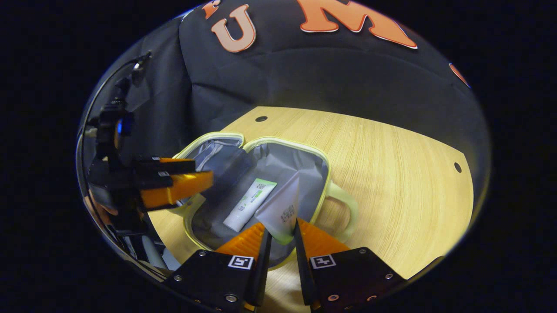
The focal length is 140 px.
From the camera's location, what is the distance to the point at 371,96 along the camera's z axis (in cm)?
35.0

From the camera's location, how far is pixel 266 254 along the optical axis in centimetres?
8.0

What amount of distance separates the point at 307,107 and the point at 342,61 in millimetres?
281

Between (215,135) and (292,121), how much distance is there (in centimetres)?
29.0

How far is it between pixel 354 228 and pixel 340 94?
0.466m

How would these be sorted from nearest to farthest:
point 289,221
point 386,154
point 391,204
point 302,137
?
1. point 289,221
2. point 391,204
3. point 386,154
4. point 302,137

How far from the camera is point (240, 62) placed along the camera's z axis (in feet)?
1.542

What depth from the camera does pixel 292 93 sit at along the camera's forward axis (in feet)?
1.704

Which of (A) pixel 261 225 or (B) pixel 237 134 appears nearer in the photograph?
(A) pixel 261 225

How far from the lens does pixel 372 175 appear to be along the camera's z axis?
28.2cm

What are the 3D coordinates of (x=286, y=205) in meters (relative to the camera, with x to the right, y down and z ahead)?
(0.005, 0.040, 0.104)

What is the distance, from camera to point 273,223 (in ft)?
0.322

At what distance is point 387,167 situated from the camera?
286 mm

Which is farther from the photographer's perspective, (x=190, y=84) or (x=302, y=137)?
(x=190, y=84)

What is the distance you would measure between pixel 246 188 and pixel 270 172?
7.4 cm

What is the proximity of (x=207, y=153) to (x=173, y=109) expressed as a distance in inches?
21.40

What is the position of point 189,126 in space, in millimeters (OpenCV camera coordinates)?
(-587, -252, 749)

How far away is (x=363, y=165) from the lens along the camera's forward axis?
31.0 centimetres

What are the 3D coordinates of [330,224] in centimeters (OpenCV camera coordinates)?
(9.3, 13.6, 22.5)

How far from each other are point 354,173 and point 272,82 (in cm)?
50.6

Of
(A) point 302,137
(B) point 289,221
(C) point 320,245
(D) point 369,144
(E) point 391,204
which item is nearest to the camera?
(C) point 320,245

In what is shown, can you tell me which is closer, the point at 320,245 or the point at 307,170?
the point at 320,245

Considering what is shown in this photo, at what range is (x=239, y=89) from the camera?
62.1cm
